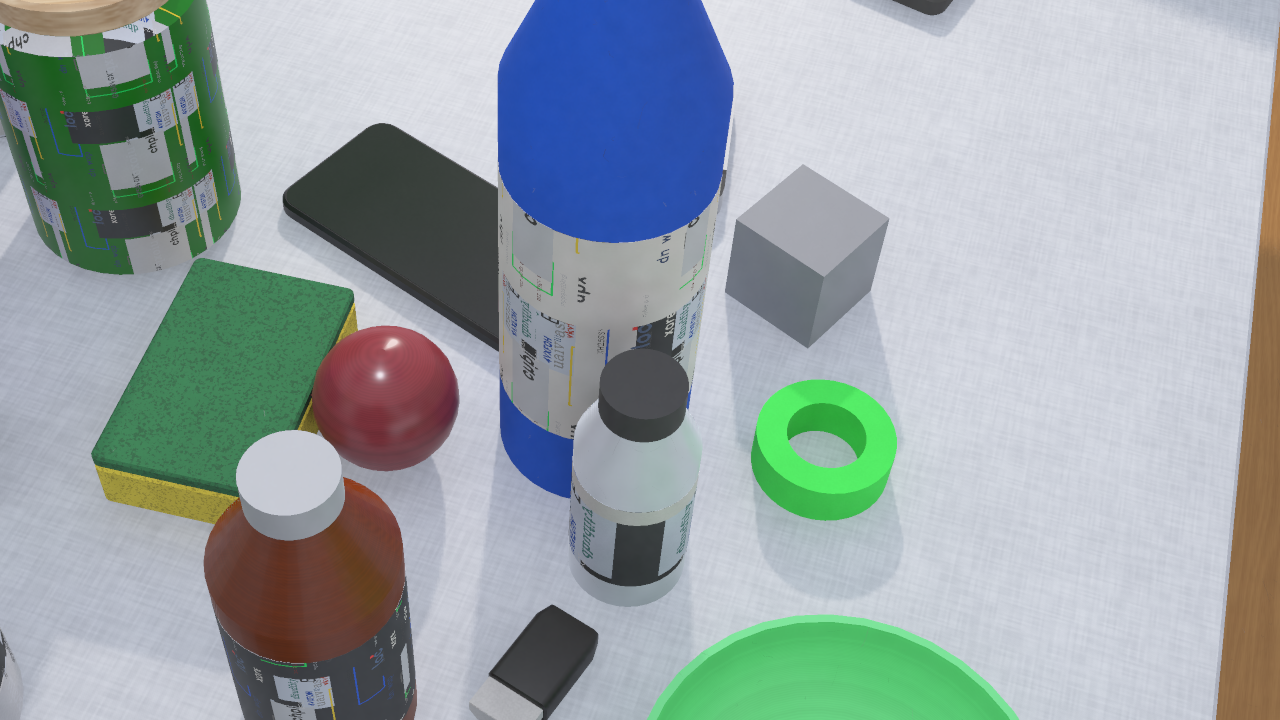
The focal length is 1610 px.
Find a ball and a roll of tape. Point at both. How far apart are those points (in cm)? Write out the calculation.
Ball: at (385, 398), depth ≈ 60.1 cm
Roll of tape: at (808, 479), depth ≈ 62.9 cm
Offset across the image ≈ 16.4 cm
Depth offset = 62.9 − 60.1 = 2.8 cm
Straight-line distance = √(offset across the image² + depth offset²) = √(16.4² + 2.8²) = 16.6 cm
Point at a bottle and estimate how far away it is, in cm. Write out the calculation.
Location: (311, 589)
Edge pixels: (208, 588), (405, 569)
Span in the image = √((405 − 208)² + (588 − 569)²) = 198 px
Actual span ≈ 5.9 cm
Distance = focal length × actual span ÷ span in the image = 1610 × 5.9 ÷ 198 = 48.0 cm
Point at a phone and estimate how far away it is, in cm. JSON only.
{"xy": [409, 222], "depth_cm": 71.6}
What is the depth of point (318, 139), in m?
0.757
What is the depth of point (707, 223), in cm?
54.3
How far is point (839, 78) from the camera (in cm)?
80.7
